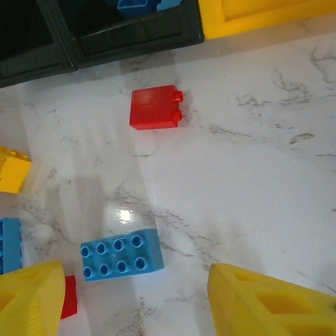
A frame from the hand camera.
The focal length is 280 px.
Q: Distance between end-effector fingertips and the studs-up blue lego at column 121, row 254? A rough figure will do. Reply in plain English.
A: approx 5 in
